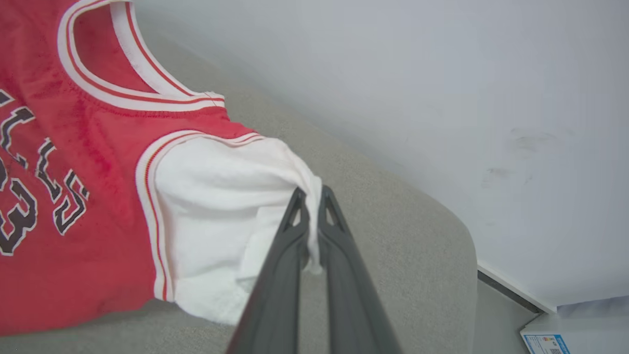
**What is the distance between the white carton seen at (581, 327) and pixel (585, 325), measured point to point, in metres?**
0.015 metres

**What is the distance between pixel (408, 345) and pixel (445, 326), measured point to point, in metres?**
0.074 metres

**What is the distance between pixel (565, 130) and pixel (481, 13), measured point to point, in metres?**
0.261 metres

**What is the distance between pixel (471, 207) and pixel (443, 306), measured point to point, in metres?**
0.375 metres

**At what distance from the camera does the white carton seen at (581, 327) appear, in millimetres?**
635 millimetres

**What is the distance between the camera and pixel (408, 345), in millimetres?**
320 millimetres

